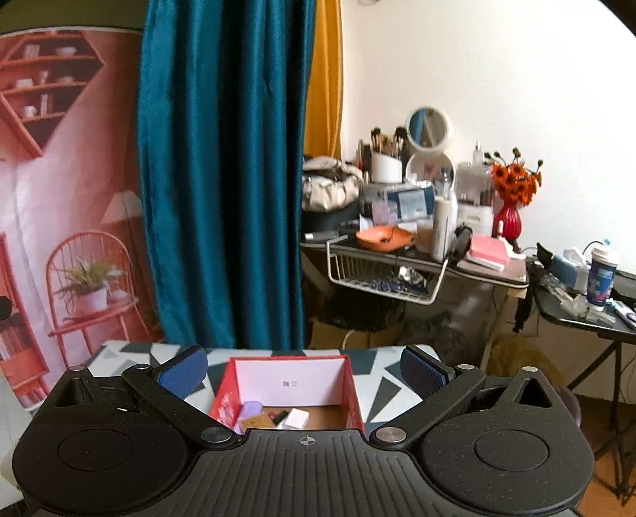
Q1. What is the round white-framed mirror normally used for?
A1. It is used for looking at your own reflection, such as when doing makeup.

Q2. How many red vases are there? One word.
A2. One

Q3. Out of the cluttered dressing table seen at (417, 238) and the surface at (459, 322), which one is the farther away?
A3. surface at (459, 322)

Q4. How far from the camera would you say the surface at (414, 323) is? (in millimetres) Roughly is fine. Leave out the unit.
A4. 1317

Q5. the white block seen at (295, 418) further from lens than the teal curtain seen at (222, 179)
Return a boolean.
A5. false

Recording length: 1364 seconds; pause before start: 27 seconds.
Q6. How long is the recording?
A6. The recording is 1364 seconds long.

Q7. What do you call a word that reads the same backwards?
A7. A palindrome

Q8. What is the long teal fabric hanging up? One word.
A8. Curtain

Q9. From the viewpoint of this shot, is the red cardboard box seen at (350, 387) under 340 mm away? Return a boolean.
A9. false

